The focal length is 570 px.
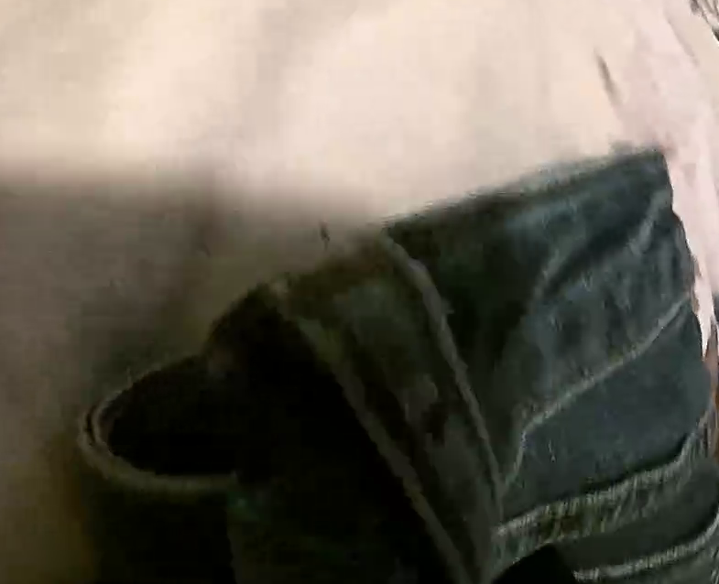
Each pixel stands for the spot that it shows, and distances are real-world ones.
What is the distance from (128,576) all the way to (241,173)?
6.2cm

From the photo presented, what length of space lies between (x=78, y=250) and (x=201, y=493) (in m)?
0.037

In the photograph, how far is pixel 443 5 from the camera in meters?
0.122

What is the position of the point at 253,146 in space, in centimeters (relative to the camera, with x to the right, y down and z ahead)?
(-1.6, -2.3, 8.5)

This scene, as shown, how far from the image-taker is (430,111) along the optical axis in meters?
0.113

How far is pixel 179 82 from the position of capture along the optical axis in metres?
0.077

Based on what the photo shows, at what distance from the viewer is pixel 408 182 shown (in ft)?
0.350

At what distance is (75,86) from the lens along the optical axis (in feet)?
0.226

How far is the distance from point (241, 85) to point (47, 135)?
0.102ft

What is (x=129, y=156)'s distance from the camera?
0.242 ft

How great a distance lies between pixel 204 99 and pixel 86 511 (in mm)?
62

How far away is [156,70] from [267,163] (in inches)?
0.92

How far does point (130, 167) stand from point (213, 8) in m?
0.034

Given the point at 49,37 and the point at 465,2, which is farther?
the point at 465,2

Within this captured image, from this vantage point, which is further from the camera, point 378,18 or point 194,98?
point 378,18

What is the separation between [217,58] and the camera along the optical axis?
0.267ft

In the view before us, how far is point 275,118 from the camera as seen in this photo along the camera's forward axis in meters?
0.087

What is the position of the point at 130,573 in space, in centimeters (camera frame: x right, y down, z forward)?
(-3.3, 3.9, 6.7)

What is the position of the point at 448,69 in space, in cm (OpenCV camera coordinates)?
(2.0, -5.2, 12.0)

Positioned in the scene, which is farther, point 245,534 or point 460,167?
point 460,167

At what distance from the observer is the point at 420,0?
0.385ft
